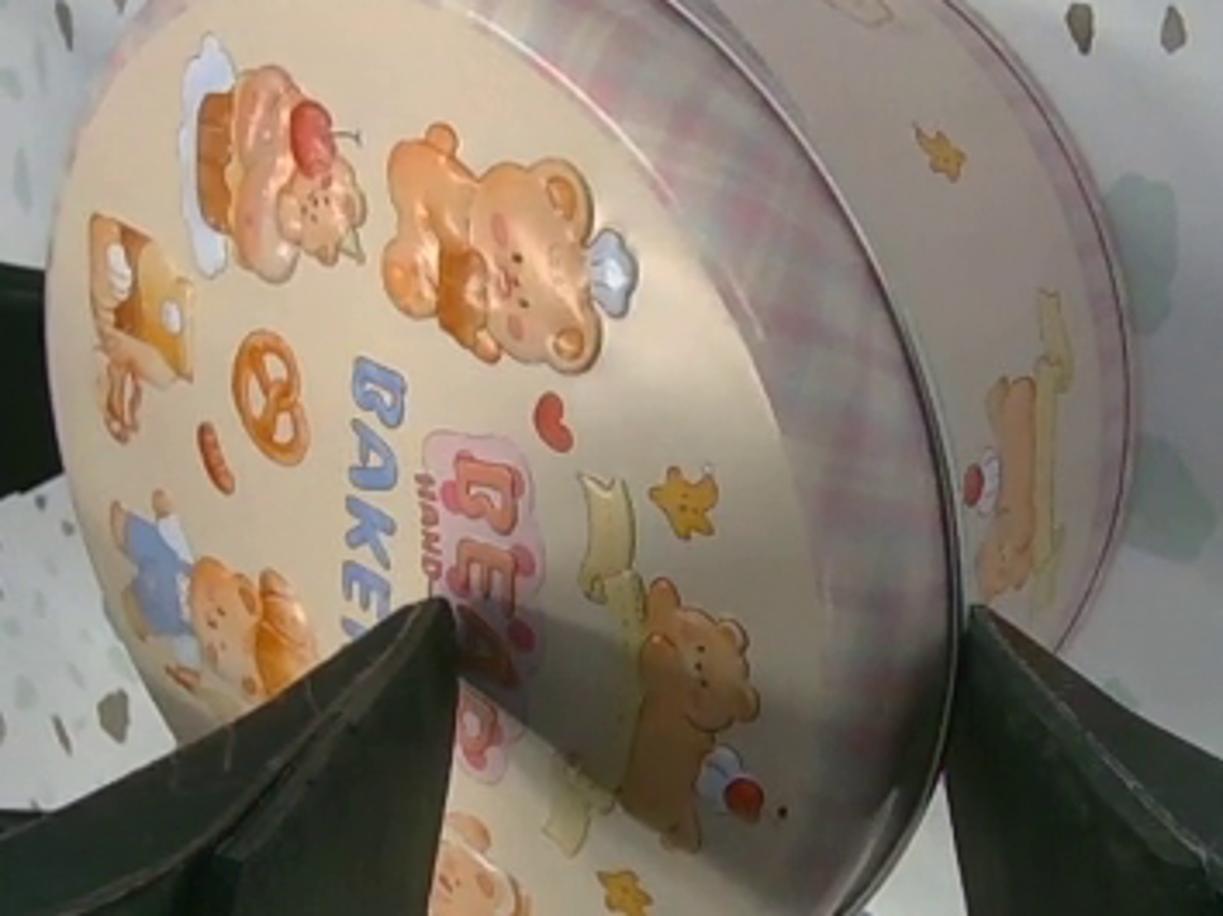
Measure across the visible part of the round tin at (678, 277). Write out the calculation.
True size ≈ 12.6 cm
Edges: (253, 703), (952, 4)
Apparent size = √((952 − 253)² + (703 − 4)²) = 989 px
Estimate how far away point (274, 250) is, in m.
0.149
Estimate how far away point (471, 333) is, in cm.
13.4
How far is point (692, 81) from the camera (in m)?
0.121
